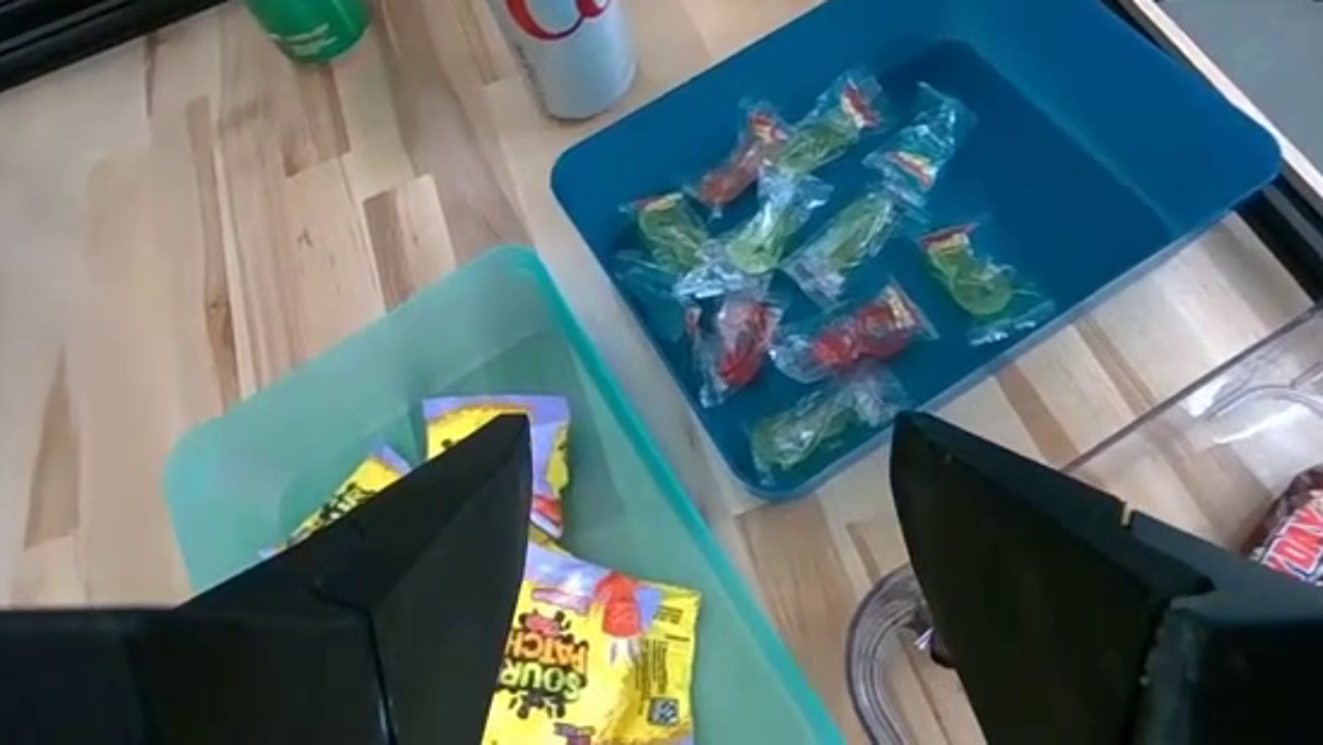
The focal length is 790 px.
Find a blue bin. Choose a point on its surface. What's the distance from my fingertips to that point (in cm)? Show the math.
Where the fingertips would meet: at (724, 444), depth ≈ 10.9 cm
Blue bin: at (1116, 107), depth ≈ 36.5 cm
Forward = object depth - fingertip depth = 36.5 - 10.9 = 25.6 cm
Right of the fingertips ≈ 20.9 cm
Down from the fingertips ≈ -11.4 cm
Total distance = sqrt(forward^2 + right^2 + down^2) = sqrt(25.6^2 + 20.9^2 + (-11.4)^2) = 35.0 cm
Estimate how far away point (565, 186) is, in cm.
36.7
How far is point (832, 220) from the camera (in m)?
0.388
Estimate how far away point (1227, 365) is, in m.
0.338
